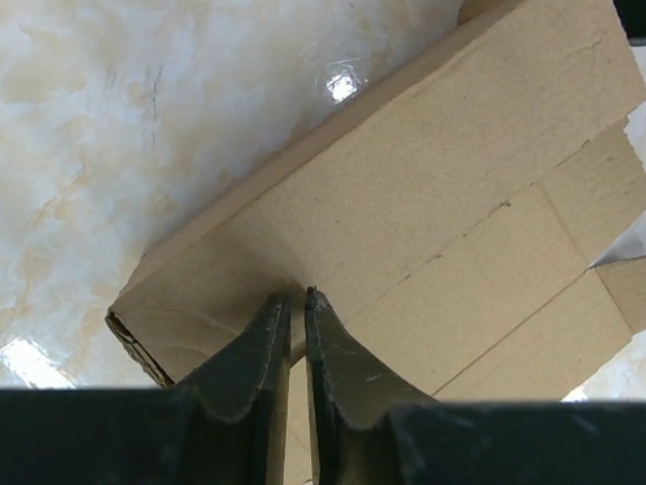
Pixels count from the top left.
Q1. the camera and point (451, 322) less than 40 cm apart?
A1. Yes

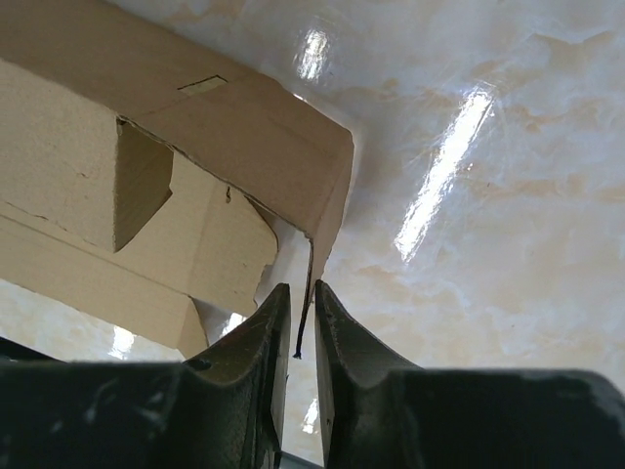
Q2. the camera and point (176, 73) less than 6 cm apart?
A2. No

